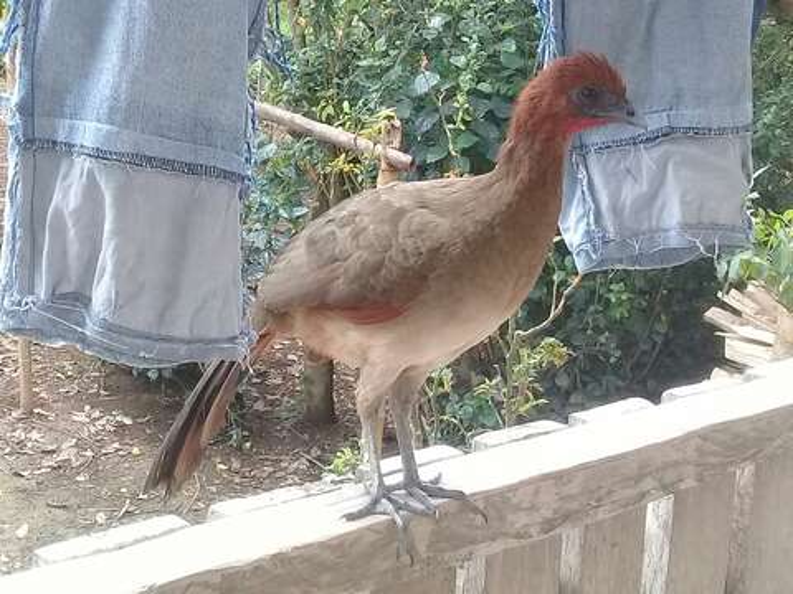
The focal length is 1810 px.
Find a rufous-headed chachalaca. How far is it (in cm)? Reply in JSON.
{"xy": [415, 278], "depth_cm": 144.0}
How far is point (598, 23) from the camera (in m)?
1.387
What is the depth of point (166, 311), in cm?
114.5
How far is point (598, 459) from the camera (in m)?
1.447
